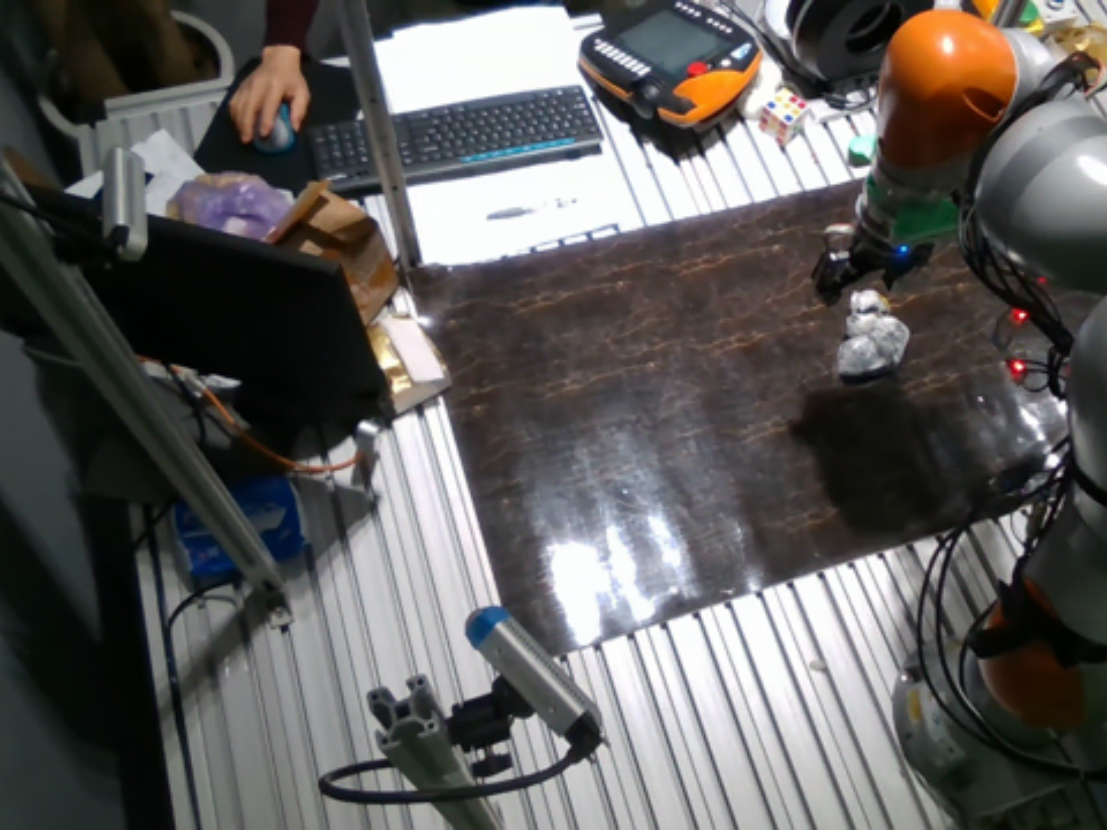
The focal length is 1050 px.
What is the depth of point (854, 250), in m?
1.233
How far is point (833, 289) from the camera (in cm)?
128.1
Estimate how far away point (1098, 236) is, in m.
0.821
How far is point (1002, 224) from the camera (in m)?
0.878
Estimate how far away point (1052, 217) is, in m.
0.831
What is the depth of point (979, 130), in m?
0.986
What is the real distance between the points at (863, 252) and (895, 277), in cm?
12.1
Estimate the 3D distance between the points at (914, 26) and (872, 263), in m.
0.332
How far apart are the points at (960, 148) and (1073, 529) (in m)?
0.378
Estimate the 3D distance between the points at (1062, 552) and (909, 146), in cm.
41.2
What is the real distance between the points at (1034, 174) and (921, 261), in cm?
45.2
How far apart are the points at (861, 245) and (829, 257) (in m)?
0.041
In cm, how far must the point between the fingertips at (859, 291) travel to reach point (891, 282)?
4.3
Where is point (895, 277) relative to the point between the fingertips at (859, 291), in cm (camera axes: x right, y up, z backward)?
4.5, 1.6, 1.4
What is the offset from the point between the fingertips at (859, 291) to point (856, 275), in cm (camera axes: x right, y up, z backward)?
-1.5, 1.0, 7.9
